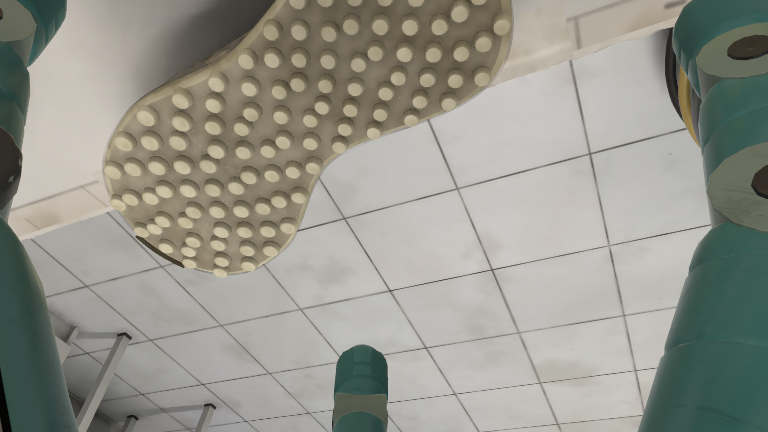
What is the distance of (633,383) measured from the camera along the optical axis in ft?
5.722

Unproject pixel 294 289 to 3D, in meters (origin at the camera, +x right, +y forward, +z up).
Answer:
(-0.266, 1.567, -0.219)

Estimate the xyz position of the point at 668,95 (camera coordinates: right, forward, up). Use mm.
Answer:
(565, 1045, 239)

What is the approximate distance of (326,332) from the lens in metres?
1.703

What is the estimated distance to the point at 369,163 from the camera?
1225mm

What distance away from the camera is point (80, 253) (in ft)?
5.060

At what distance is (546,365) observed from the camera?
1.718m

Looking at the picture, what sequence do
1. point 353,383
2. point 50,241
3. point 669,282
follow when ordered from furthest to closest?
point 50,241 → point 669,282 → point 353,383

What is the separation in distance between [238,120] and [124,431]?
240.6 cm

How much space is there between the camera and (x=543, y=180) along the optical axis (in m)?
1.213

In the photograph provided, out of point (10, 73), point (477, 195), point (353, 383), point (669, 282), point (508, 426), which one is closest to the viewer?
point (10, 73)

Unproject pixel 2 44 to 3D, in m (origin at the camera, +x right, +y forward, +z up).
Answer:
(-0.060, 0.083, 0.027)

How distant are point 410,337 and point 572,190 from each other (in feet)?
2.393

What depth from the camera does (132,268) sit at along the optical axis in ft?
5.144

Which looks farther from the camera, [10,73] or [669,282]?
[669,282]

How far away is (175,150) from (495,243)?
1.196 meters

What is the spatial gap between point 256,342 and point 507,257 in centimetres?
90.7

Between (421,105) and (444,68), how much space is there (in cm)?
1.7

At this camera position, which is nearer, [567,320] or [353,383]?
[353,383]

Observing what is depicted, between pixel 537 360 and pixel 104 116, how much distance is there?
1.627 meters

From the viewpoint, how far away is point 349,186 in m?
1.278

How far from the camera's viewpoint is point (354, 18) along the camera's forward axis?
0.604ft
